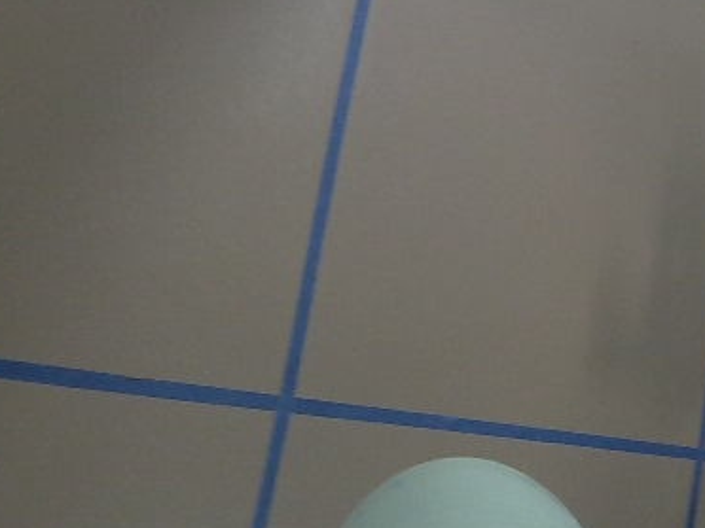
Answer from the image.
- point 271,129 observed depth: 54.6 cm
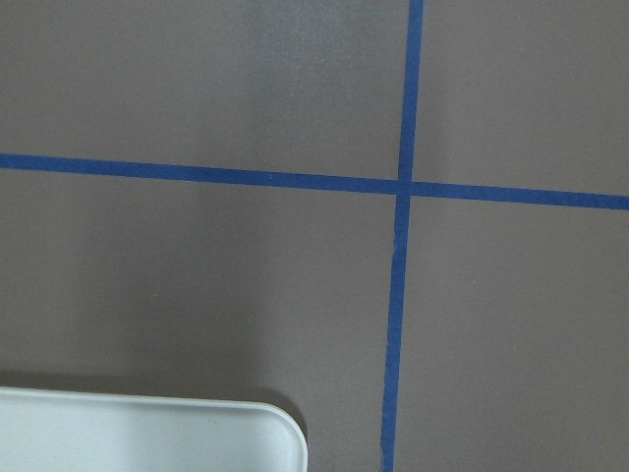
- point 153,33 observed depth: 30.8 cm
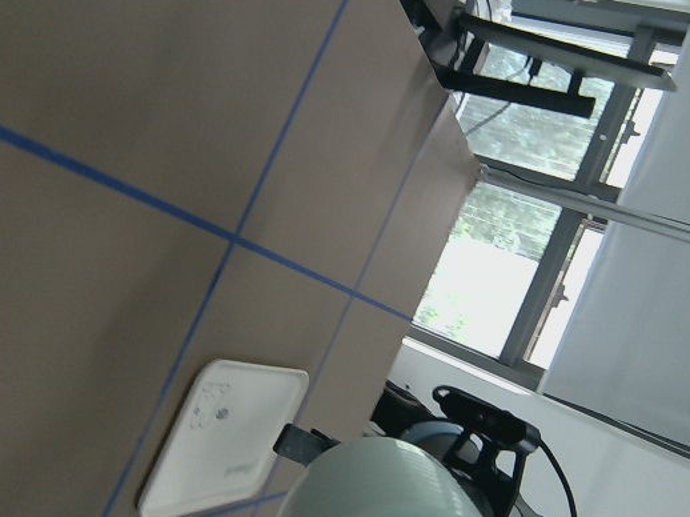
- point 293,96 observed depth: 73.6 cm
